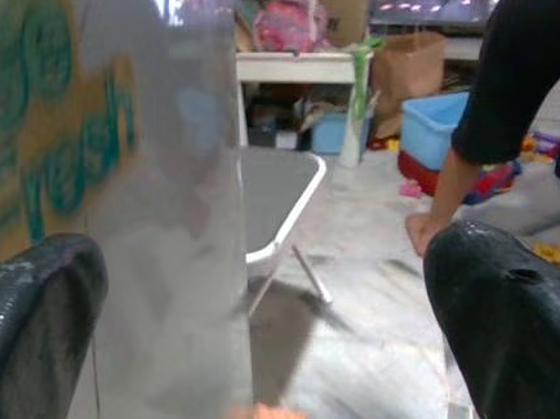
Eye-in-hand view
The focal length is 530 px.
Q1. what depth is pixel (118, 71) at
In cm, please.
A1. approx. 22.0 cm

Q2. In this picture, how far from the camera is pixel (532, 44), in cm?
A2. approx. 105.0 cm

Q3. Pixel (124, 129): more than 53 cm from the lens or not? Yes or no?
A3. no

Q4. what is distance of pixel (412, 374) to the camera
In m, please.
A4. approx. 1.066 m

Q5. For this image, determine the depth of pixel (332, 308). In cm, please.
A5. approx. 122.0 cm

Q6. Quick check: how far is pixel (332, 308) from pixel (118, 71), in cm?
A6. approx. 105.8 cm

